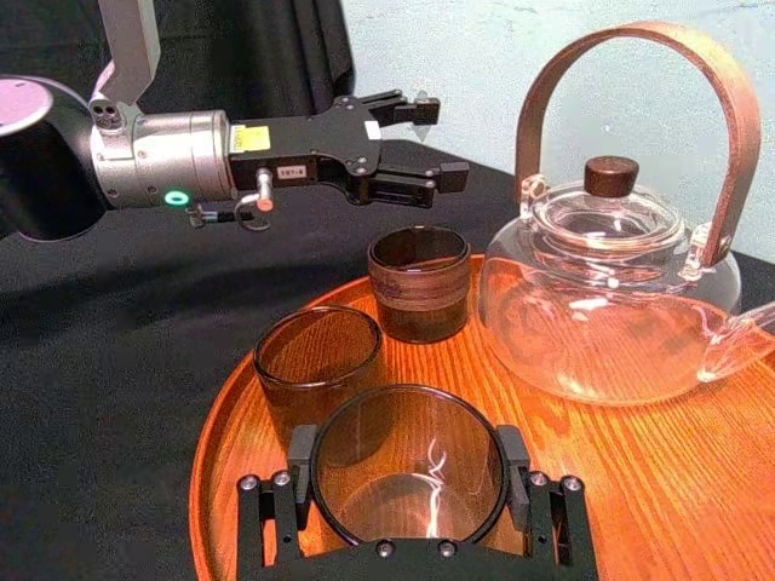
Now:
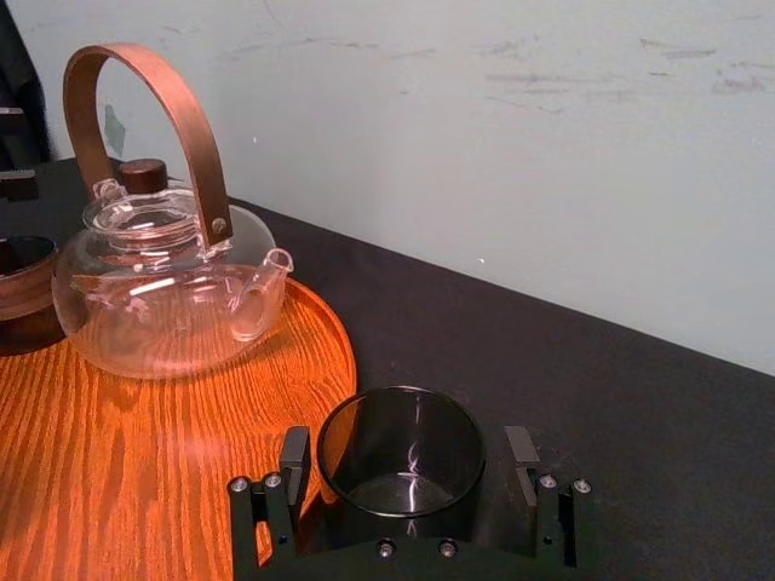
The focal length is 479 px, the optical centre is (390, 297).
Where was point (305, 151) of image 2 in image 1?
[689, 145]
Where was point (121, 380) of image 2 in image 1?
[540, 394]
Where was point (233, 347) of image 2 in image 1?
[692, 386]
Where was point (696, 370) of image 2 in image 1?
out of view
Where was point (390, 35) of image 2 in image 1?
out of view
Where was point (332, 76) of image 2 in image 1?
[774, 51]
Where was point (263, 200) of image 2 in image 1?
hidden
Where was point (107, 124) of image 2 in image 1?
hidden
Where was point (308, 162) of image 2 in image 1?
[688, 158]
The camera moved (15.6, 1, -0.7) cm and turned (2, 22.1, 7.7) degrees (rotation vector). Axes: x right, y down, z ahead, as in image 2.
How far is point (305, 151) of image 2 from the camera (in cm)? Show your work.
Same point in image 1: (689, 145)
Lens distortion: small
Corrected for the turn = (689, 145) rotated by (-2, -22.1, -7.7) degrees = (454, 160)
Disparity in x = 454 - 305 = 149 px
Pixels from centre = 454 - 390 = 64 px
Depth = (focal length * move right - pixels from centre * move ahead) / disparity = (479 * 15.6 - 64 * (-0.7)) / 149 = (7472.4 - (-44.8)) / 149 = 7517.2 / 149 = 50.5 cm
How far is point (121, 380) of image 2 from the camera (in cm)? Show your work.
Same point in image 1: (540, 394)
Lens distortion: small
Corrected for the turn = (540, 394) rotated by (-2, -22.1, -7.7) degrees = (364, 399)
Disparity in x = 364 - 121 = 243 px
Pixels from centre = 364 - 390 = -26 px
Depth = (focal length * move right - pixels from centre * move ahead) / disparity = (479 * 15.6 - (-26) * (-0.7)) / 243 = (7472.4 - 18.2) / 243 = 7454.2 / 243 = 30.7 cm
